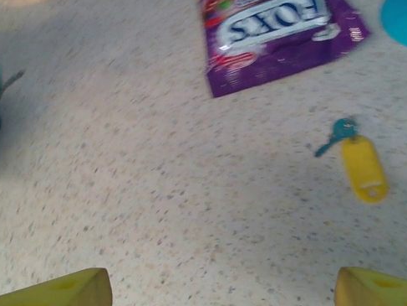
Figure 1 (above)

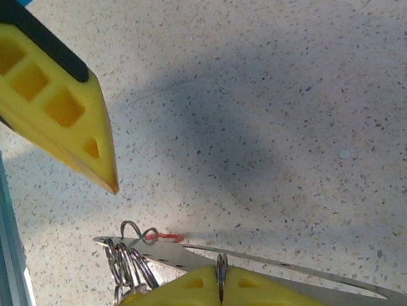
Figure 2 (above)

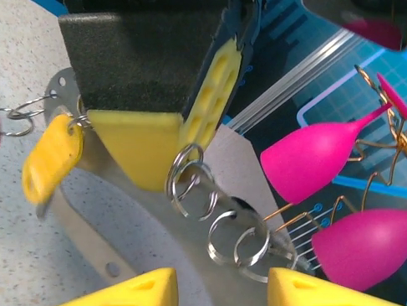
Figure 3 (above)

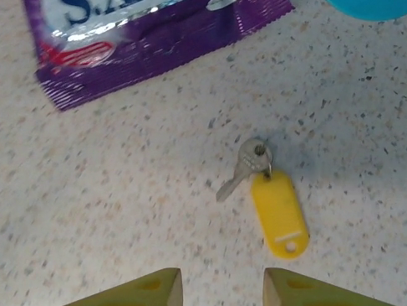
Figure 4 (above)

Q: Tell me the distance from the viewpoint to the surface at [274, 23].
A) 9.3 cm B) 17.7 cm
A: B
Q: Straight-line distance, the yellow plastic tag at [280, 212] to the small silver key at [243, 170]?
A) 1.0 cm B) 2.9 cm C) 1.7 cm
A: B
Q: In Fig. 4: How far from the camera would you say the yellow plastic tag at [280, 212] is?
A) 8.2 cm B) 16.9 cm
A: B
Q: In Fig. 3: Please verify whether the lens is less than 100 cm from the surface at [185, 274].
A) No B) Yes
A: B
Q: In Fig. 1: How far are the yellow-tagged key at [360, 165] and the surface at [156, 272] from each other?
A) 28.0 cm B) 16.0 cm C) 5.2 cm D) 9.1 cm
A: B
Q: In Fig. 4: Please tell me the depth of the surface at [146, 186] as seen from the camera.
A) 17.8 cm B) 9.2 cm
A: A
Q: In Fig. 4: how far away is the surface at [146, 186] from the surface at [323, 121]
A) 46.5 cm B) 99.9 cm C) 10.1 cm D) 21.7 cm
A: C
